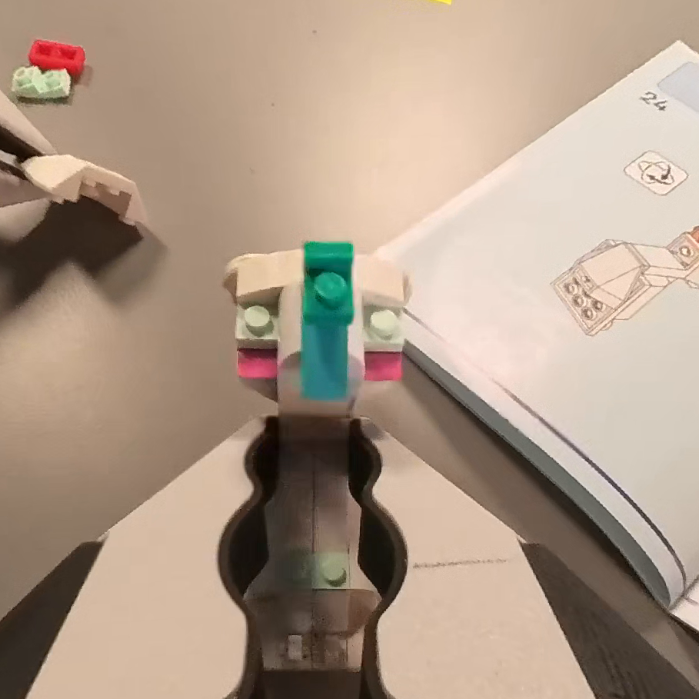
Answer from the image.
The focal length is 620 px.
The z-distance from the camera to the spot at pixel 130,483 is 15.2cm.
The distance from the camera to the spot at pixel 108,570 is 8.4cm.
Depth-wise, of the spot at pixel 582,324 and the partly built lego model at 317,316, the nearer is the partly built lego model at 317,316.
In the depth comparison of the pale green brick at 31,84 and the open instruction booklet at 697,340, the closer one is the open instruction booklet.
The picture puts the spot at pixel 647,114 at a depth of 24.1cm.
